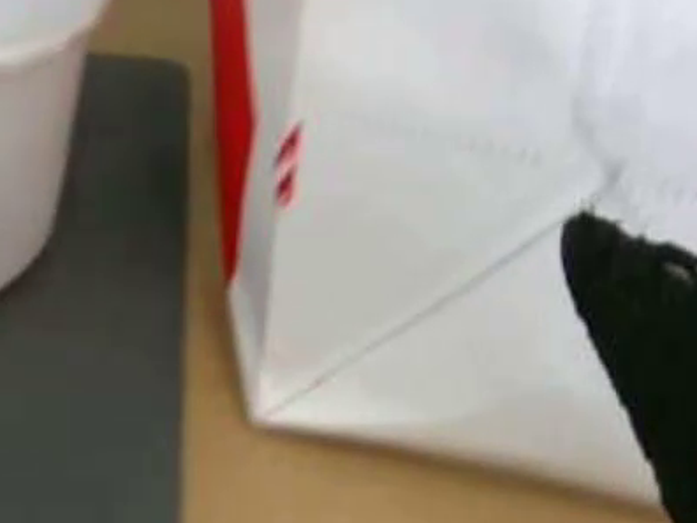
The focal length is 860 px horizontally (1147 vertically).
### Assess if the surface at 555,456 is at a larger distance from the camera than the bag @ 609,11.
yes

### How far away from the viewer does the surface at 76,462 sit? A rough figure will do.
approx. 12 inches

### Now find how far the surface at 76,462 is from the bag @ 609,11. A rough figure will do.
approx. 8 inches

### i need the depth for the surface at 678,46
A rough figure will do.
approx. 11 inches

